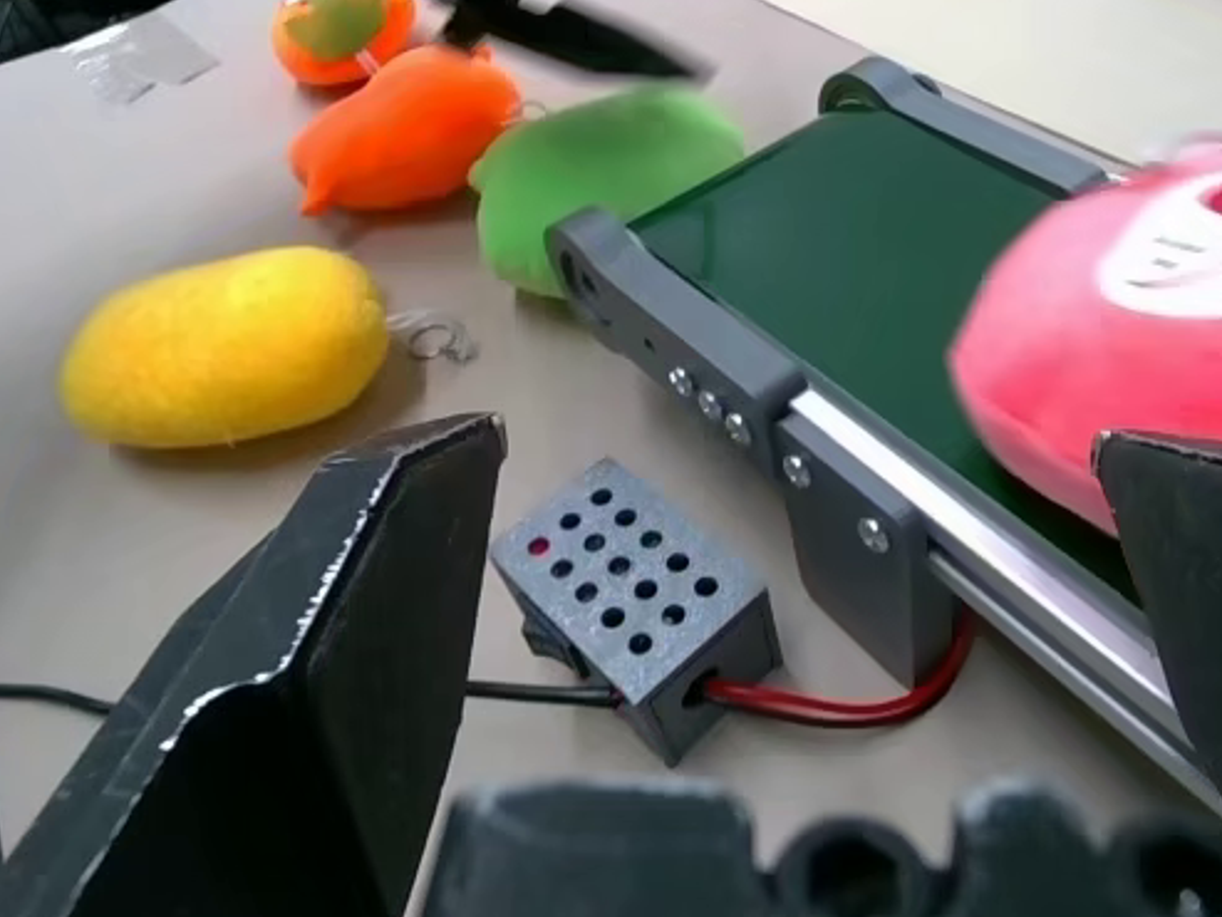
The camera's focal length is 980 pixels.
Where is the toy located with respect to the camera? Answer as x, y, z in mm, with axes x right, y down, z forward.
(-142, -14, 286)
